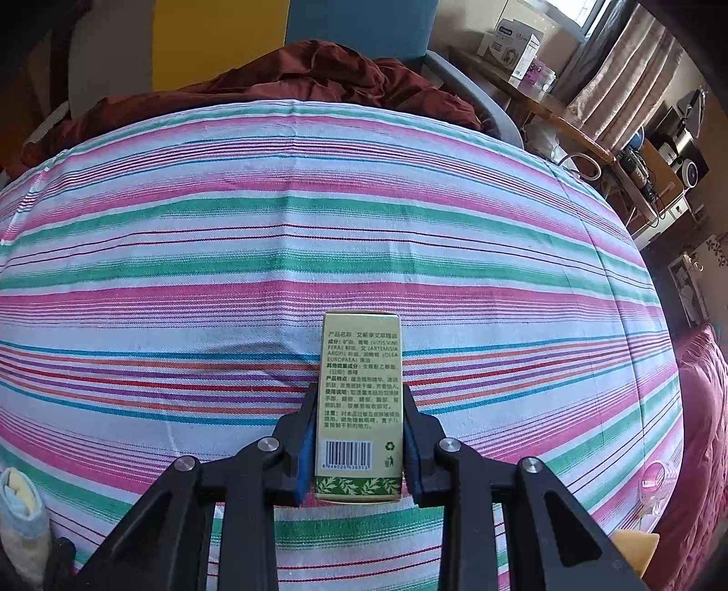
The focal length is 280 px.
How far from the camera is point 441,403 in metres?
0.13

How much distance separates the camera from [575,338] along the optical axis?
16.8 centimetres

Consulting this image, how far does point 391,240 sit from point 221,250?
100mm

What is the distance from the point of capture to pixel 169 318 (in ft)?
0.40

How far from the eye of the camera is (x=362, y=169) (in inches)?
7.39

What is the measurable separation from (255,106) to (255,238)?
0.18m

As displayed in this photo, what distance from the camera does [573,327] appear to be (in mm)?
172

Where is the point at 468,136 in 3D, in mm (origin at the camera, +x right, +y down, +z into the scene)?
(127, -208, 254)

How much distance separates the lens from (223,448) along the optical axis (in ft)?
0.34

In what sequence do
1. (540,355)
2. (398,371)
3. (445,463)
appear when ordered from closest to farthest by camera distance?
(445,463), (398,371), (540,355)

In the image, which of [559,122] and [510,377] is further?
[559,122]

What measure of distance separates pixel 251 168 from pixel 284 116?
8.7 cm

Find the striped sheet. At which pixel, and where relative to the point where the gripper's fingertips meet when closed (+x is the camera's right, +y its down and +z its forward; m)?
(228, 254), offset (-0.074, -0.072, 0.012)

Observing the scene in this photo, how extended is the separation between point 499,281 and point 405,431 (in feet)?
0.42

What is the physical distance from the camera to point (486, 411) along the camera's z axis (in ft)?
0.44

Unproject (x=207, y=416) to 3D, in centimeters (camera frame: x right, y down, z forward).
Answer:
(-6.8, 4.5, 10.8)

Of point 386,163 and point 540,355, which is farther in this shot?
point 386,163

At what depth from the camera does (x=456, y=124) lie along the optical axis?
34.4 centimetres
